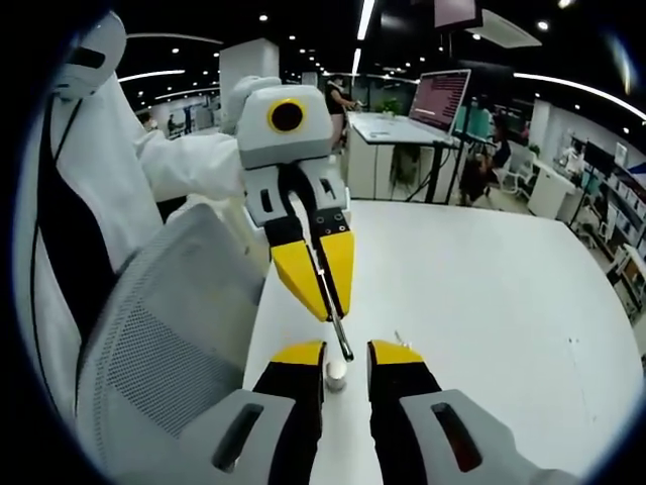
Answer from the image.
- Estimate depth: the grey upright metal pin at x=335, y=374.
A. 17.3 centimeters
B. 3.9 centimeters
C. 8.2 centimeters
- A
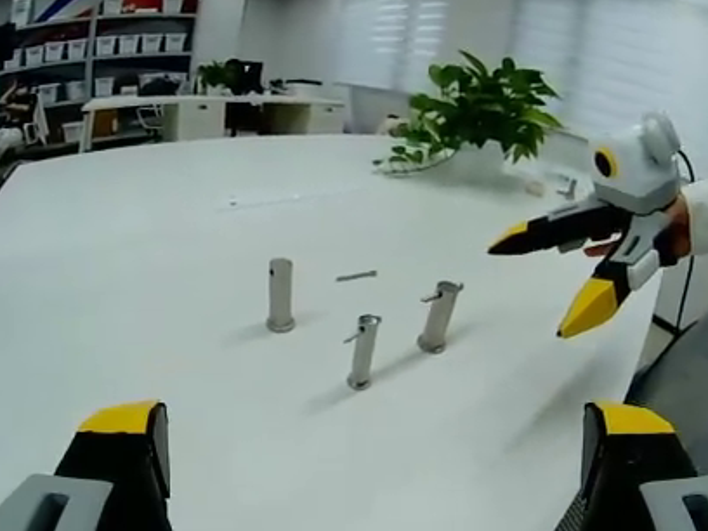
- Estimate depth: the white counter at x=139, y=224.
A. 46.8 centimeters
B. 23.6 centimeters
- A
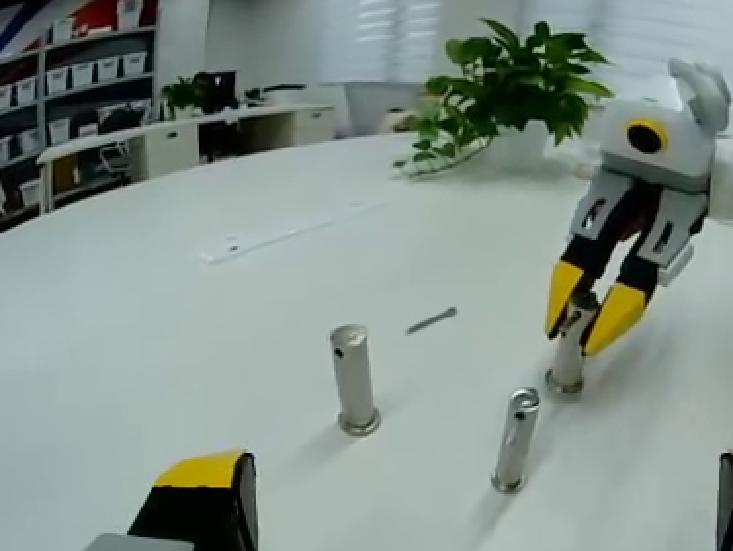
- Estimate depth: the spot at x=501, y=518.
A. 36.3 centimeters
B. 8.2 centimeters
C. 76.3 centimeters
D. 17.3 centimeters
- D
